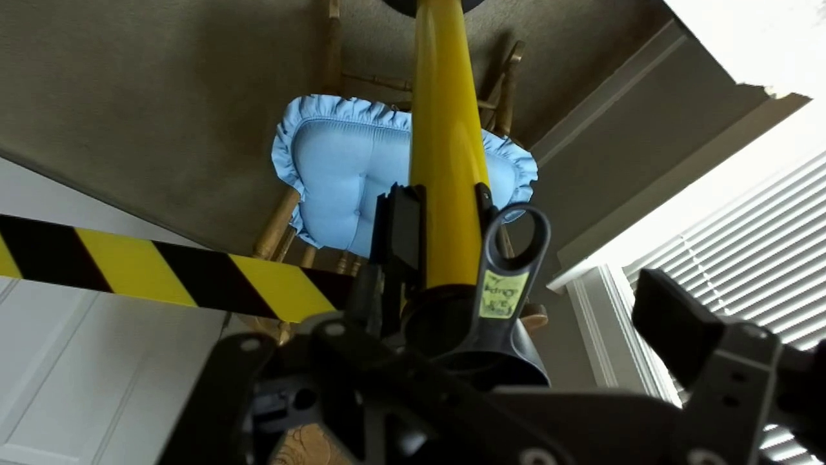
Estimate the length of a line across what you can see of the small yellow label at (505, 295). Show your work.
Physical size ≈ 1.5 cm
Edge pixels: (483, 292), (519, 297)
Size in the image = √((519 − 483)² + (297 − 292)²) = 36 px
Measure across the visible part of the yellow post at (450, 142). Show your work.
Physical size ≈ 5.5 cm
Edge pixels: (411, 145), (481, 140)
Size in the image = √((481 − 411)² + (145 − 140)²) = 70 px
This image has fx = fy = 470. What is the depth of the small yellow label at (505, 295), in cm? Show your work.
Distance = focal length × physical size / size in the image = 470 × 1.5 / 36 = 19.6 cm
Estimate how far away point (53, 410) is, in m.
1.143
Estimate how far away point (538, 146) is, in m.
1.371
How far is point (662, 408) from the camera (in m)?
0.092
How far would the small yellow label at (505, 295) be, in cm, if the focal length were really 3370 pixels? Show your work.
Distance = focal length × physical size / size in the image = 3370 × 1.5 / 36 = 140.4 cm
